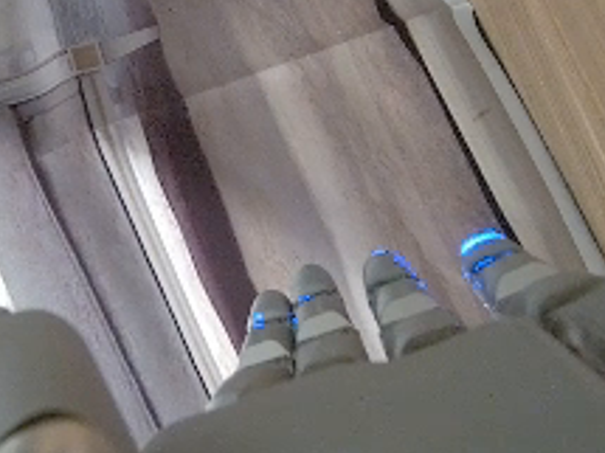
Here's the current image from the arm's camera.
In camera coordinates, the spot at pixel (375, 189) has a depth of 0.44 metres.
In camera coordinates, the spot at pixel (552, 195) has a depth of 0.46 metres.
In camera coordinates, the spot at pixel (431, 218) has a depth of 0.44 metres.
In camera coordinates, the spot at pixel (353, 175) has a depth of 0.44 metres.
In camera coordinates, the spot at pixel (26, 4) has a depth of 0.47 metres.
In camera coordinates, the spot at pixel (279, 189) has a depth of 0.43 metres.
